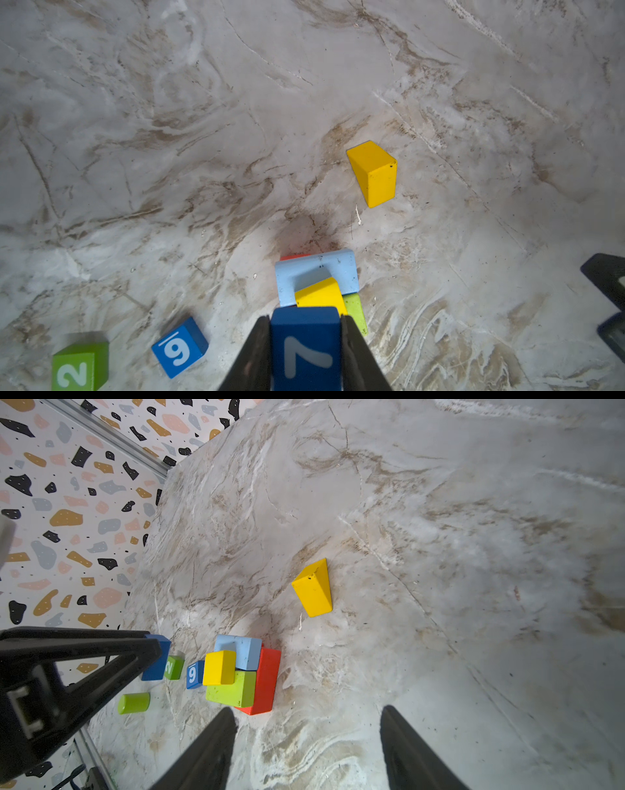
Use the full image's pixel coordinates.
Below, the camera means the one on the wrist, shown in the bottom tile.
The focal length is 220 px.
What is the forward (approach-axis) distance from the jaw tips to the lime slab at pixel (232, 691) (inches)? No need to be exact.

3in.

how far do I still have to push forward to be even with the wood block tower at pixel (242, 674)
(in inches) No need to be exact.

4in.

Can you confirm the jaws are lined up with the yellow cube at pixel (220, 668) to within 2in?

No.

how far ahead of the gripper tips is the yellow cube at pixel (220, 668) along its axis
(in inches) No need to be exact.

4in.

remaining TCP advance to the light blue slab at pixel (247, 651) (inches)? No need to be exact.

4in.

